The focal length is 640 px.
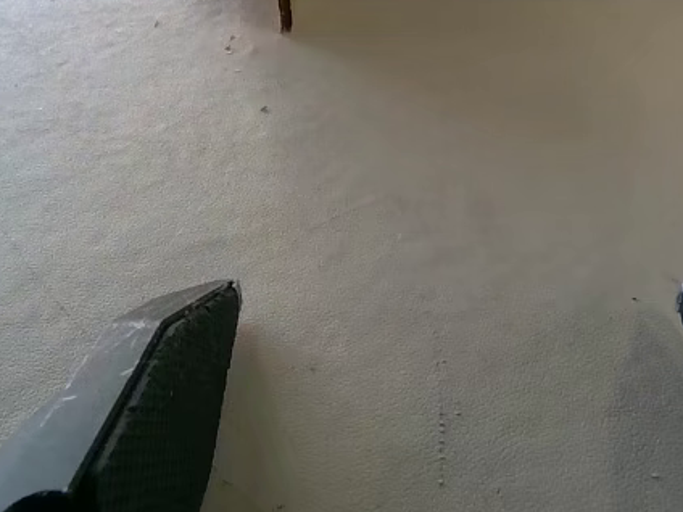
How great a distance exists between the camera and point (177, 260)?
4.62 inches

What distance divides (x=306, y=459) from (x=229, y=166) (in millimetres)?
62

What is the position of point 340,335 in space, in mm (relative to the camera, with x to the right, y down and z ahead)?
(0, 13, 107)

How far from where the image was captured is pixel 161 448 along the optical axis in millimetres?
73

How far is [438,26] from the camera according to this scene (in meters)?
0.158

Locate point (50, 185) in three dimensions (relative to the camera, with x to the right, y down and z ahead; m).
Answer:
(-0.055, -0.014, 0.127)

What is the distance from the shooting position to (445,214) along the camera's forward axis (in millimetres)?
121

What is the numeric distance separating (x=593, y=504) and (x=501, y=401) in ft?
0.066

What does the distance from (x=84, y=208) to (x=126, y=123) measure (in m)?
0.024

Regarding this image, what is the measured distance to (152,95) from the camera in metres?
0.143

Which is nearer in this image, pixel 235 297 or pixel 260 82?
pixel 235 297

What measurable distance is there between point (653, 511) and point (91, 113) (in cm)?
13.0

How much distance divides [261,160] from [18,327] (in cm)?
5.3

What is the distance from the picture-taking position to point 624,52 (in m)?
0.155

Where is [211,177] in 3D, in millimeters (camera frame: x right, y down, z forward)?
(-25, -15, 128)

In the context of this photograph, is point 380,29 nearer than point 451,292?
No

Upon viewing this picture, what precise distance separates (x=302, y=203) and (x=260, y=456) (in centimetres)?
4.9

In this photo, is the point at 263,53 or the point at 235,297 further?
the point at 263,53

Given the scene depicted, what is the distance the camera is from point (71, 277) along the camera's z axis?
115 millimetres

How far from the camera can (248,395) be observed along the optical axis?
0.102 meters

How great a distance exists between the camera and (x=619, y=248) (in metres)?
0.115
